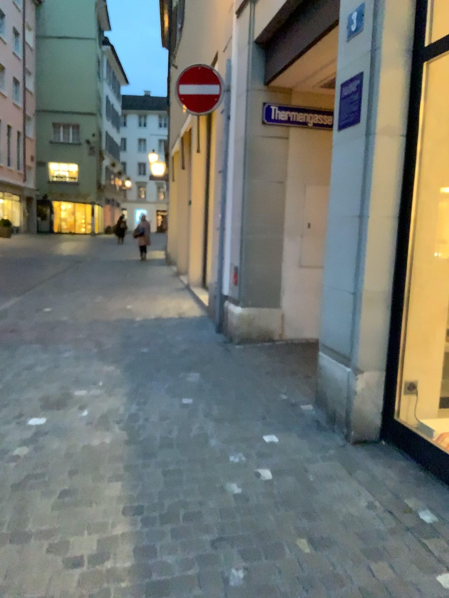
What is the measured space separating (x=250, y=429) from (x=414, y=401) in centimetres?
99

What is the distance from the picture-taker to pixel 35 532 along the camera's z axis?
2062mm

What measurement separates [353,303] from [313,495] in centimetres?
114

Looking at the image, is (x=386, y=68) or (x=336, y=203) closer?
(x=386, y=68)

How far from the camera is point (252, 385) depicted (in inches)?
157

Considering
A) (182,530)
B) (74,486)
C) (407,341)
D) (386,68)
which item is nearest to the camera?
(182,530)

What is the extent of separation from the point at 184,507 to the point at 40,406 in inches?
64.1

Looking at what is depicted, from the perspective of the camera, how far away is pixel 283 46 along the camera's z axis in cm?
425

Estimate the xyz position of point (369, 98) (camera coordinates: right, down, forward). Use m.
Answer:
(0.80, -1.07, 2.76)

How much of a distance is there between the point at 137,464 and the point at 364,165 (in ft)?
6.75

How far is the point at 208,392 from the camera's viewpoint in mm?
3797

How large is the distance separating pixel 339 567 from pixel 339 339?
1.48 meters

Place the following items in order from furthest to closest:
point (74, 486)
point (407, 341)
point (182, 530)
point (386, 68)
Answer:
1. point (407, 341)
2. point (386, 68)
3. point (74, 486)
4. point (182, 530)

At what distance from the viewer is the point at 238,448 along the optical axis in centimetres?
286

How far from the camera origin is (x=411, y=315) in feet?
9.48

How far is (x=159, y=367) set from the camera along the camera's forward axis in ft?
14.5

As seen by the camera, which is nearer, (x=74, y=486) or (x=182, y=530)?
(x=182, y=530)

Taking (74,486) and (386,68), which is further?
(386,68)

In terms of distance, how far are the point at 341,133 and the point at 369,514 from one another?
6.86ft

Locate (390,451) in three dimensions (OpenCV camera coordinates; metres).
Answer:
(0.95, 0.90, 2.85)

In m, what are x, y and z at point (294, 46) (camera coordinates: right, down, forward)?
(0.58, -2.01, 4.10)

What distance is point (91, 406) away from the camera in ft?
11.4

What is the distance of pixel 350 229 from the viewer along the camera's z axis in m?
3.03
